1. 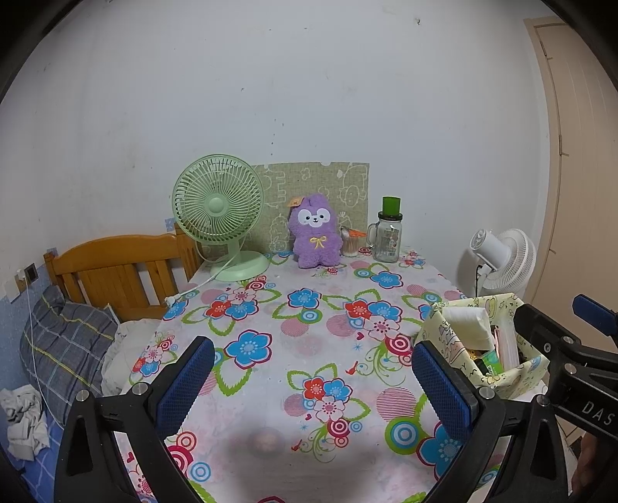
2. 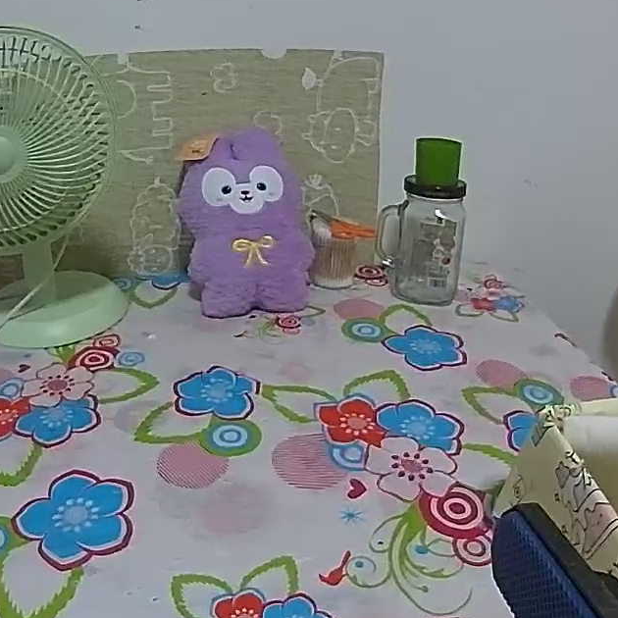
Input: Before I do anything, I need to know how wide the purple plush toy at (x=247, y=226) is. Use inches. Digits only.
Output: 5.0
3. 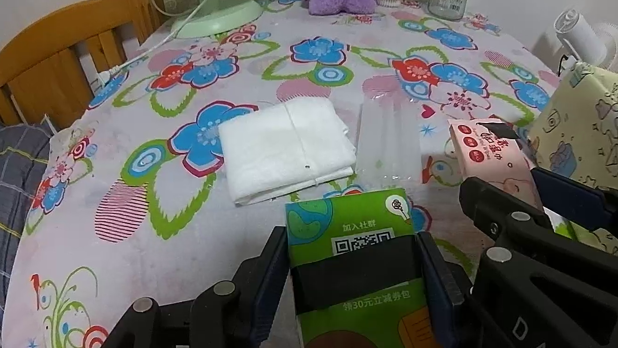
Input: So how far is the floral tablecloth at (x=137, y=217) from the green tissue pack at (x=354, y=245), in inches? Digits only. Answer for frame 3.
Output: 6.7
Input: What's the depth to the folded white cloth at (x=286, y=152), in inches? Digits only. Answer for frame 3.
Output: 7.3
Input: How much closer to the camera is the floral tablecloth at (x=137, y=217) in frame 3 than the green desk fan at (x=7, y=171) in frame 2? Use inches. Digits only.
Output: 12.7
